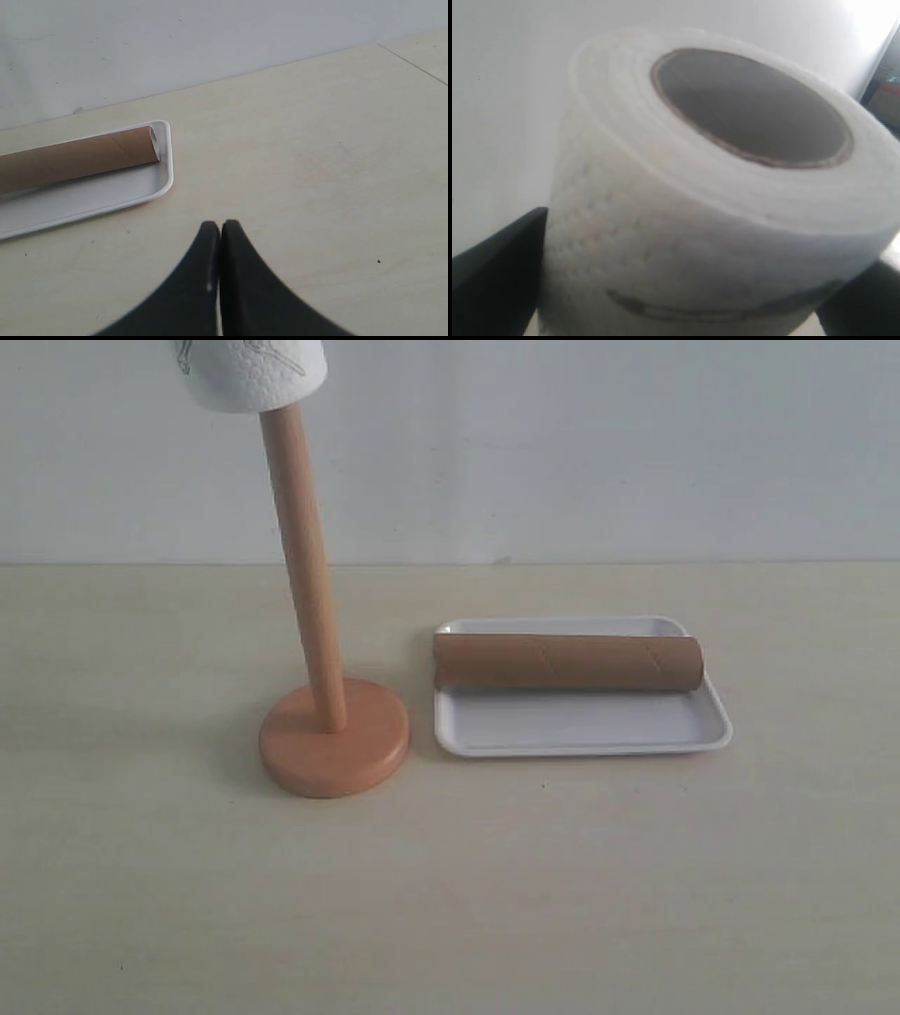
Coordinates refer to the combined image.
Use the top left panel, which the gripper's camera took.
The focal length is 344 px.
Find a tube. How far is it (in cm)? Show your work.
Pixel: (77, 157)
Edge pixels: (72, 140), (79, 178)
Span in the image = sqrt((79 - 72)^2 + (178 - 140)^2) = 39 px
Real span: about 5.2 cm
Distance = focal length * real span / span in the image = 344 * 5.2 / 39 = 45.9 cm
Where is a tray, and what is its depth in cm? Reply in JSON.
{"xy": [162, 183], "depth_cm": 44.3}
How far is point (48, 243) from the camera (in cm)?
40.4
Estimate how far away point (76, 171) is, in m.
0.458
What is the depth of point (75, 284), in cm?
34.7
